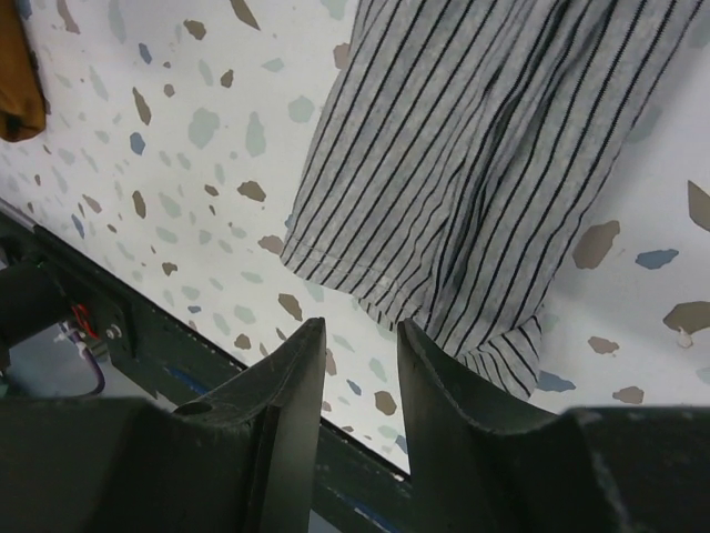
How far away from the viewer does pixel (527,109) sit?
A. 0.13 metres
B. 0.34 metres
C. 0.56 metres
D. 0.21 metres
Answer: A
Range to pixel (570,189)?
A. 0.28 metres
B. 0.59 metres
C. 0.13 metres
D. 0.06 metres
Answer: C
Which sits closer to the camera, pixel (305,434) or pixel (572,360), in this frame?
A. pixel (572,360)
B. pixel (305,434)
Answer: B
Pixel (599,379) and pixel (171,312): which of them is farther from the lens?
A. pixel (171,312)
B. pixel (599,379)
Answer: A
